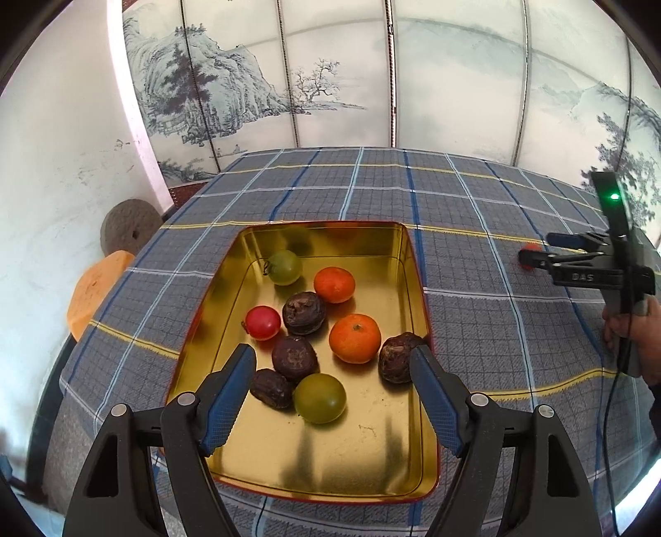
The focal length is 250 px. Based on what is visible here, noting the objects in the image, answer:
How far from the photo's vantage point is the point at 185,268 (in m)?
0.302

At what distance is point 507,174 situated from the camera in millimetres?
445

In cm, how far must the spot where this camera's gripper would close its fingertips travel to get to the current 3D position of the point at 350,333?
5.4

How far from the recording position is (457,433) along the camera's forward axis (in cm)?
6.1

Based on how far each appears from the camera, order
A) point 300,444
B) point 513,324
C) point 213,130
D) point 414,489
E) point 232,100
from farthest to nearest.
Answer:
1. point 213,130
2. point 232,100
3. point 513,324
4. point 300,444
5. point 414,489

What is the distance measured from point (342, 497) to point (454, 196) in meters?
0.427

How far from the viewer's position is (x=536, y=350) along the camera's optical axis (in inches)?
7.00

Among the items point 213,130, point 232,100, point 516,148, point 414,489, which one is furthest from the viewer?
point 213,130

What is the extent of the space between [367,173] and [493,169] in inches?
12.23

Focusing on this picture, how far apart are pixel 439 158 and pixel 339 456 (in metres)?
0.589

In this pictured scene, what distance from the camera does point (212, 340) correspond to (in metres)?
0.204

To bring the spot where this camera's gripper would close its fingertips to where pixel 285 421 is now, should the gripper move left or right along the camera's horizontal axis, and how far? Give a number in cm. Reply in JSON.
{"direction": "left", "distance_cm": 3.4}

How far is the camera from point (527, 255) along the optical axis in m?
0.215

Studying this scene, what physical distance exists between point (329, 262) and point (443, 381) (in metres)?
0.209

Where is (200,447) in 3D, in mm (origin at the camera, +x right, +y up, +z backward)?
(-38, -49, -55)

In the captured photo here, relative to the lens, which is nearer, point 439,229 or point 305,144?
point 439,229

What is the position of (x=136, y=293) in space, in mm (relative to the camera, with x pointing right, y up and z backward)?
(-272, -18, -278)

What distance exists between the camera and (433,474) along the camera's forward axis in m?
0.099

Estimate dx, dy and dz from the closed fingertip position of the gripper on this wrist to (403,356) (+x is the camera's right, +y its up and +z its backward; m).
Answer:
(0.050, -0.018, -0.034)

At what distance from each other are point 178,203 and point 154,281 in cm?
154.9

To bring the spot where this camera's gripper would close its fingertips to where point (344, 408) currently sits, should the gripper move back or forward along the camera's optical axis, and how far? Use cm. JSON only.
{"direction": "forward", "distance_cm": 4.2}

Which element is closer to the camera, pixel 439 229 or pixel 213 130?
pixel 439 229

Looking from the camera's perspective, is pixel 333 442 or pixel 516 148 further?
pixel 516 148

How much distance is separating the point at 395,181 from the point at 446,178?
110mm

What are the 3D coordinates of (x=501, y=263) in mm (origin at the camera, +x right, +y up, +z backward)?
(207, 21, -260)

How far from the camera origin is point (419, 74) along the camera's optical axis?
0.600m

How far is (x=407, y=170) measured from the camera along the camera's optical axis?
0.447m
